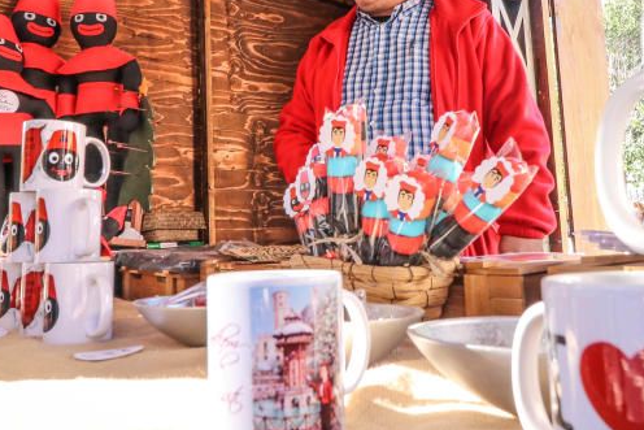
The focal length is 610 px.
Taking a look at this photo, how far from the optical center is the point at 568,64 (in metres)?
2.97

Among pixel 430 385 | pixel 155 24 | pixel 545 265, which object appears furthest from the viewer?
pixel 155 24

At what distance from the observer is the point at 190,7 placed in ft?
9.08

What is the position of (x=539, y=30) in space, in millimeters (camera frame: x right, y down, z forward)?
(1065, -909, 2942)

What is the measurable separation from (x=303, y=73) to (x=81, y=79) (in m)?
0.78

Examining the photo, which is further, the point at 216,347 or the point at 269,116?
the point at 269,116

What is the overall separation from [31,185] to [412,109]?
119 cm

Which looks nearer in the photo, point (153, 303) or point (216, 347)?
point (216, 347)

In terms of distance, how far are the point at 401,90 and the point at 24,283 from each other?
1.29 m

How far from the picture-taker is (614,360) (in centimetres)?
27

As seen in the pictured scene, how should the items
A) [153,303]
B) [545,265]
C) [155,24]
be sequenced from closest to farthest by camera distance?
[545,265]
[153,303]
[155,24]

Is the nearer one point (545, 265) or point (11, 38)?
point (545, 265)

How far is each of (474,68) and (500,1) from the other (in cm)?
130

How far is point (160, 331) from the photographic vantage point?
2.57 feet

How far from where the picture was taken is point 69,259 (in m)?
0.83

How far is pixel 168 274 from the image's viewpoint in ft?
3.40

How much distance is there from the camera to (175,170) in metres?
2.67

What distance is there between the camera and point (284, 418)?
0.38m

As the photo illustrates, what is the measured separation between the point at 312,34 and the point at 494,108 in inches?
67.4

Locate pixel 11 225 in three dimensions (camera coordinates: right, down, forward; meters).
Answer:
(-0.46, 0.01, 0.90)

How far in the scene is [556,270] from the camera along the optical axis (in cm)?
68

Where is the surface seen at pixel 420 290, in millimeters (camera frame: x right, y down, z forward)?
(116, 88, 729)

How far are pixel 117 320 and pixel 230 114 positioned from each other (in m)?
2.04
